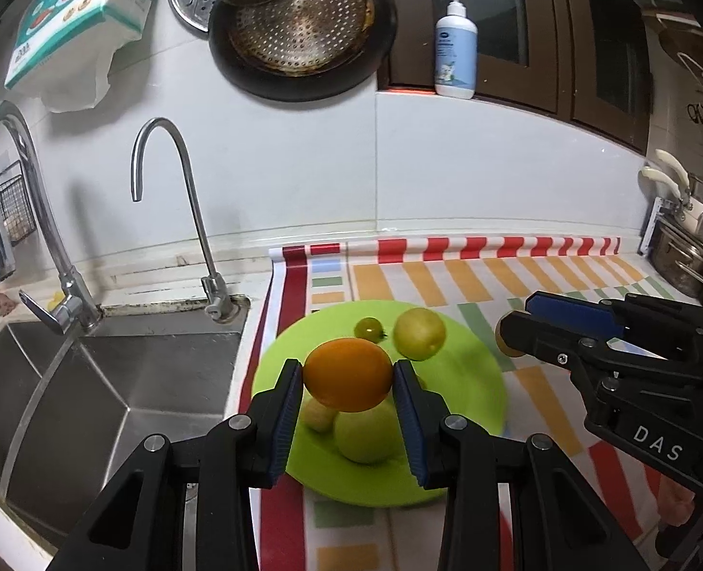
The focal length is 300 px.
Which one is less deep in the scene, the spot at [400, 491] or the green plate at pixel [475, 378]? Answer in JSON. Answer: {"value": "spot at [400, 491]"}
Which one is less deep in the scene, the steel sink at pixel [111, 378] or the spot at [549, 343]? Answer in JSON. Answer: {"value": "spot at [549, 343]"}
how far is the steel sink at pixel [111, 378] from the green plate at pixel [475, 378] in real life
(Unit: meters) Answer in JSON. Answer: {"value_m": 0.425}
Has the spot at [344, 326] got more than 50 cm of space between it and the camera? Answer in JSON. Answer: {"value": false}
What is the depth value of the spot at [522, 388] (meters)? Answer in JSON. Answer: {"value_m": 0.240}
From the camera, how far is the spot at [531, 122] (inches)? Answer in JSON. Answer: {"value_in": 13.6}
